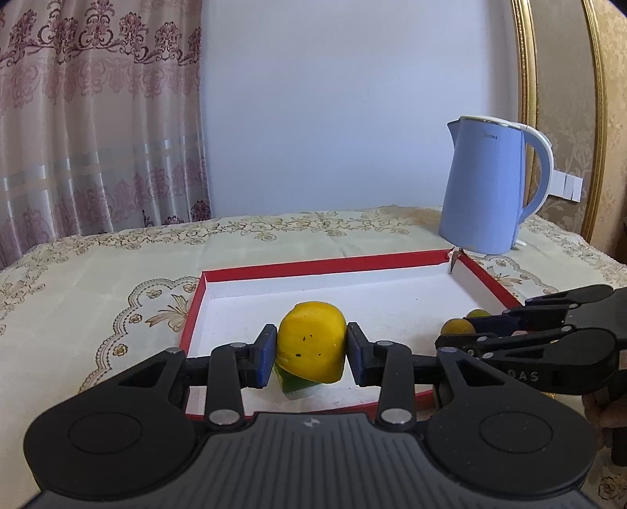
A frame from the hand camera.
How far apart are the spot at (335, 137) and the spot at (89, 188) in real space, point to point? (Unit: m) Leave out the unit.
0.886
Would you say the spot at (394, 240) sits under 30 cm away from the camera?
No.
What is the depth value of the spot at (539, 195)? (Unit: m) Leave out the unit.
0.391
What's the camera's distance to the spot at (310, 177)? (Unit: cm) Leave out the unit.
114.0
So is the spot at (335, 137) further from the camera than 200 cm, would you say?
No.
